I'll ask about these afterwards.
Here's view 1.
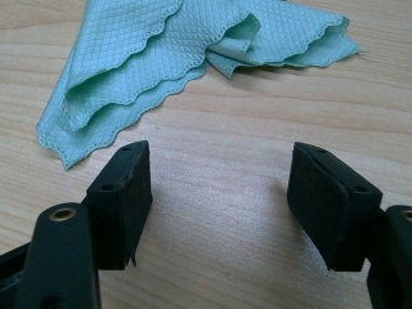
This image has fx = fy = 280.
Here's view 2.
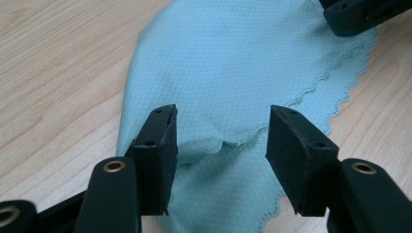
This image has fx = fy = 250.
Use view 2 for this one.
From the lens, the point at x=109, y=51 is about 164 millimetres away.
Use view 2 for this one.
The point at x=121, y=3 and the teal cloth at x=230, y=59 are 100 millimetres apart.
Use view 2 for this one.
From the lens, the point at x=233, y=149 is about 134 millimetres away.
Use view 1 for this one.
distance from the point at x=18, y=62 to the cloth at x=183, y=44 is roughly 86 millimetres
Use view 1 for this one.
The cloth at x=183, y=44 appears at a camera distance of 138 millimetres.
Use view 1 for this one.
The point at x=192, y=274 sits 94 millimetres from the camera.
